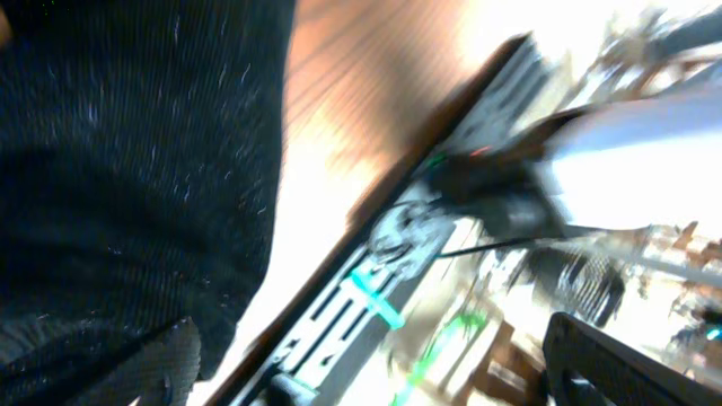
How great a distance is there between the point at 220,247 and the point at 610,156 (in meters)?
0.23

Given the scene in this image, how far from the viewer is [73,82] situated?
0.672 feet

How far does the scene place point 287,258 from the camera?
32.5cm

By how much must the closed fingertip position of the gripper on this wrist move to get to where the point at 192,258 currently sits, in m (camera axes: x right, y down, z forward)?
(-0.094, -0.003, 0.106)

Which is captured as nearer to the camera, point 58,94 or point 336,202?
point 58,94

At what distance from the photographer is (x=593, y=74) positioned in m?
0.52

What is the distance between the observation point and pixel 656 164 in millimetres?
184

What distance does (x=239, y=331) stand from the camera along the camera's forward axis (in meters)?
0.31

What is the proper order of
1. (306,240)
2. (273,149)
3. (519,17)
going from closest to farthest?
(273,149), (306,240), (519,17)

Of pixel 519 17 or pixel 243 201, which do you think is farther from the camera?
pixel 519 17

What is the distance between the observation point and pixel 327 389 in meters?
0.35

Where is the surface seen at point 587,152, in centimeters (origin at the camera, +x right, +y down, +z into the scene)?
(12.8, -2.9, 20.8)

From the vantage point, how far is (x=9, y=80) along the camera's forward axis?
0.19 metres

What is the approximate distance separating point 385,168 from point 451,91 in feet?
0.38

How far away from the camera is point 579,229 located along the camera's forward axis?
0.765ft

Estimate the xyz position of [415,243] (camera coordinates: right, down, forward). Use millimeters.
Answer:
(52, 39, 368)

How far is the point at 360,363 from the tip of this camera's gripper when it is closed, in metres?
0.30

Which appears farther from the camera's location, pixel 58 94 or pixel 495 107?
pixel 495 107

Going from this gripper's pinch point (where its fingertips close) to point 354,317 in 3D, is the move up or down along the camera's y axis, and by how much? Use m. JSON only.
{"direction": "down", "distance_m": 0.076}

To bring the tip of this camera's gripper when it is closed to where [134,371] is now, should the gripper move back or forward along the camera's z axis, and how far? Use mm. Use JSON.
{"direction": "back", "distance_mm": 21}

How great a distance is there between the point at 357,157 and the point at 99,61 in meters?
0.20

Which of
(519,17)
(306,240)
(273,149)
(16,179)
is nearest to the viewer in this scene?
(16,179)

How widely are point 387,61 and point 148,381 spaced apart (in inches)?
12.99

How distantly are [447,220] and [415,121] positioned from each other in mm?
108

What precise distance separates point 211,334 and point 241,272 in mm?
41

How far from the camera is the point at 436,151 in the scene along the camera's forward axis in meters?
0.37

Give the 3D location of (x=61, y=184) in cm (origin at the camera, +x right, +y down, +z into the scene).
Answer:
(-16.6, -1.1, 19.9)
